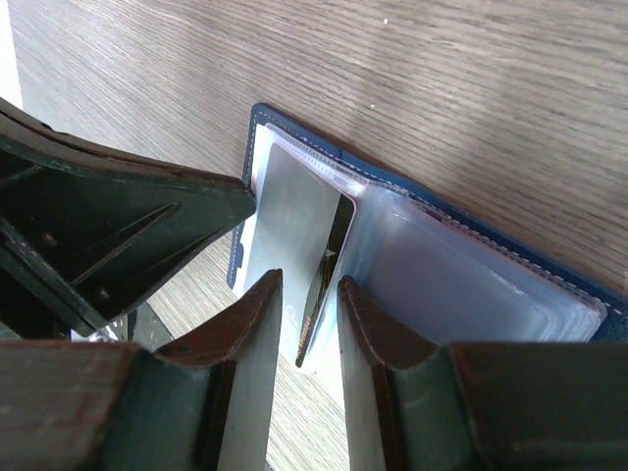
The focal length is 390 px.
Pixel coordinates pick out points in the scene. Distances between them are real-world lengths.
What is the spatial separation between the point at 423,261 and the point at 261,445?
72 mm

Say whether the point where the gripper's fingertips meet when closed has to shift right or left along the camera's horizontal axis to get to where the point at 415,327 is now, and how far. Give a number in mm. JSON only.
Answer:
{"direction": "right", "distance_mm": 37}

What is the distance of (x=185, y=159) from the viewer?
0.227 metres

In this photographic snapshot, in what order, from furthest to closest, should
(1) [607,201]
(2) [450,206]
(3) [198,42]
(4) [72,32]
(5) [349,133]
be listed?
(4) [72,32] > (3) [198,42] > (5) [349,133] > (2) [450,206] > (1) [607,201]

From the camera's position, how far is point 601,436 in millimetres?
30

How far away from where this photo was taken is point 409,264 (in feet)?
0.424

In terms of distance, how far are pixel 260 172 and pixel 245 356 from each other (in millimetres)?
117

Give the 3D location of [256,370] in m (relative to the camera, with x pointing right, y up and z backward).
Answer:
(-0.013, -0.031, -0.087)

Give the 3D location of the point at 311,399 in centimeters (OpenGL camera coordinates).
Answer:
(-0.2, -8.4, -19.5)

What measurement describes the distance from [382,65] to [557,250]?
7.7cm

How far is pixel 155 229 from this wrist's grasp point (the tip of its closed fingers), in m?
0.065

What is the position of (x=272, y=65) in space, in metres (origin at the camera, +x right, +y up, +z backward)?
(-0.018, 0.071, -0.160)

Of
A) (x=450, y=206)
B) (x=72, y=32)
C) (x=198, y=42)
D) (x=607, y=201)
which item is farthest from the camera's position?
(x=72, y=32)

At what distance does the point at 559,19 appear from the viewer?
0.295ft

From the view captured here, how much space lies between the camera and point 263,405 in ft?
0.328

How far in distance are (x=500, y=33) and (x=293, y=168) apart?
0.086m

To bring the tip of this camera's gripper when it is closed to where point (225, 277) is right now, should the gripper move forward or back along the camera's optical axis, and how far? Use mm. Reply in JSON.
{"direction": "forward", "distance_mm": 77}

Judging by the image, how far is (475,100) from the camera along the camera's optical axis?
0.352ft

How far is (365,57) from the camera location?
12.8cm

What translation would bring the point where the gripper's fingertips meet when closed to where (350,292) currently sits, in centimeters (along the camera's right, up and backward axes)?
(1.4, 0.0, 3.0)

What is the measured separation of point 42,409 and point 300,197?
0.131 metres

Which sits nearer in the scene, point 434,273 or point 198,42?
point 434,273

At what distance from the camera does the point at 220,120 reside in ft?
0.636

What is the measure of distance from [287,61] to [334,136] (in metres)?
0.038

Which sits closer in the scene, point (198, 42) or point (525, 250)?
point (525, 250)

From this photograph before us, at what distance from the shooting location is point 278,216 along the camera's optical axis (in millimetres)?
173

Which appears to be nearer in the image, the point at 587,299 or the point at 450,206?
the point at 587,299
